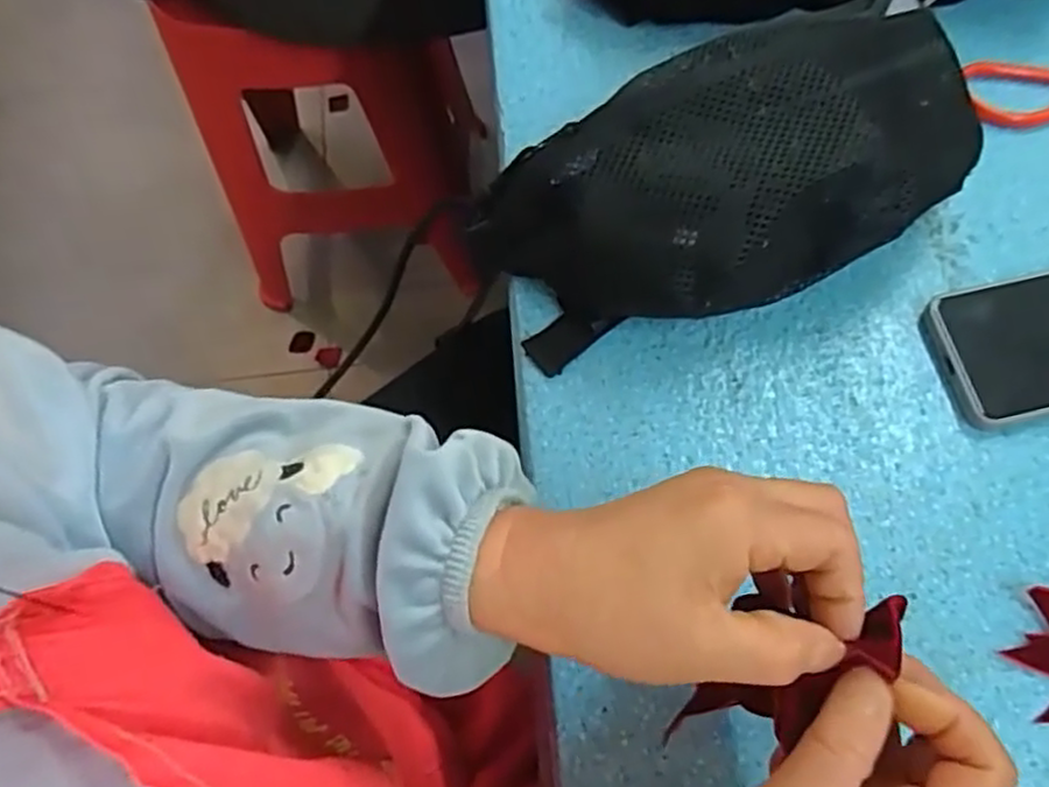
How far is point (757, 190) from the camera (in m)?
0.340
